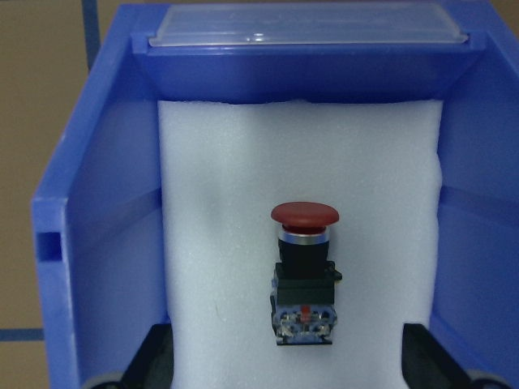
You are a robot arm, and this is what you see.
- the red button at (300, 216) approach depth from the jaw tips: 1.9 in
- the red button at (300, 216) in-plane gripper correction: 0.3 in to the right / 1.6 in up
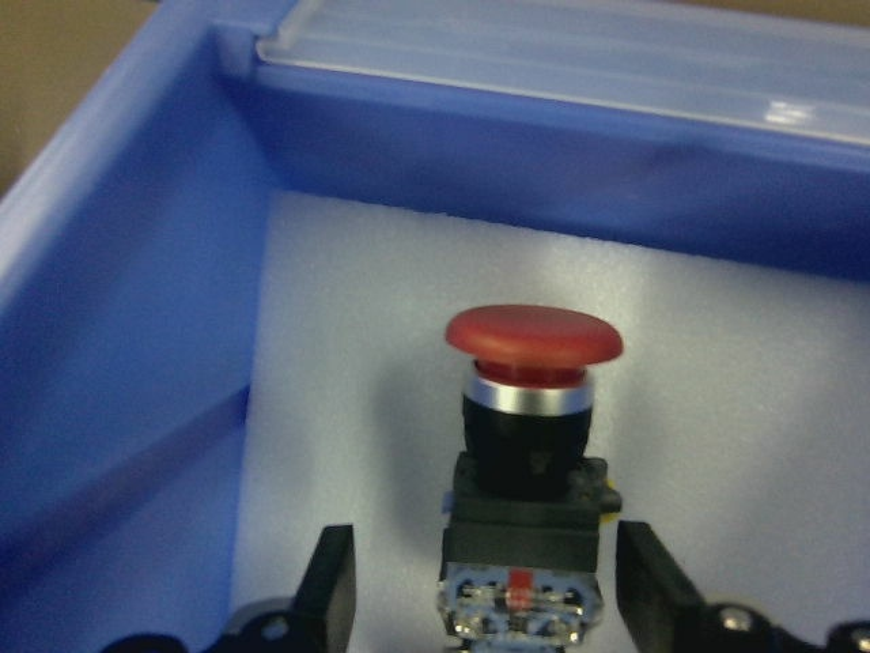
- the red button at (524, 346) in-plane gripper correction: 0.2 in to the right / 2.3 in up
